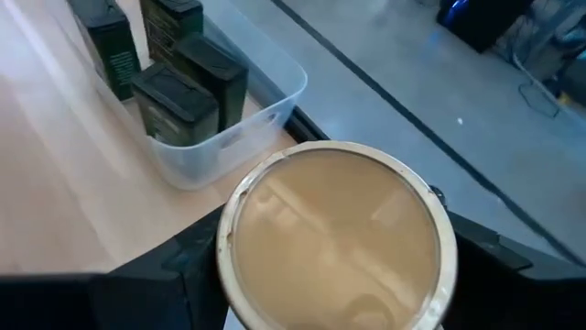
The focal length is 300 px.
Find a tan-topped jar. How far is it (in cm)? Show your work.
Pixel: (336, 239)
Edge pixels: (218, 235), (453, 235)
Span in pixels = 453 − 218 = 235 px
Physical span ≈ 5.8 cm
Depth = focal length × physical span / span in pixels = 300 × 5.8 / 235 = 7.4 cm
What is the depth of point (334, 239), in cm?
7.5
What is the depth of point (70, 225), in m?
0.226
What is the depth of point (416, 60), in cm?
208.5
